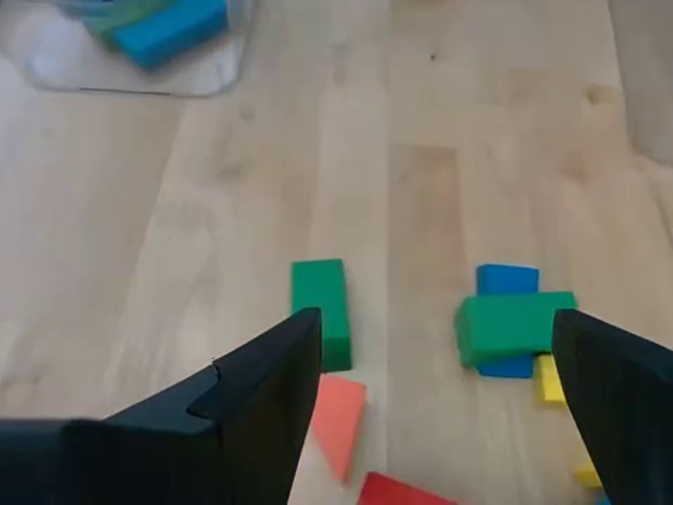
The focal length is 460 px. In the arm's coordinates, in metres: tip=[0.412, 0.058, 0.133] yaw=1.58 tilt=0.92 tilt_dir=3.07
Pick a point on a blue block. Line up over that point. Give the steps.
Blue block: at (501, 279)
Going straight down, the gripper lands at: (392, 442)
Gap right in the picture ≈ 0.056 m
Gap up in the picture ≈ 0.079 m
Picture right, in the arm's axes = (cos(yaw), sin(yaw)) = (cos(1.58), sin(1.58)) = (-0.009, 1.000)
Picture up, in the arm's axes = (-sin(yaw), cos(yaw)) = (-1.000, -0.009)
Move = gap right * picture right + gap up * picture up = 0.056 * (-0.009, 1.000) + 0.079 * (-1.000, -0.009) = (-0.080, 0.055) m
New position = tip + move = (0.412, 0.058) + (-0.080, 0.055) = (0.332, 0.113) m
Distance to move = sqrt((-0.080)^2 + 0.055^2) = 0.097 m
Already lined up (within 0.02 m)? 0.097 >= 0.02, so no
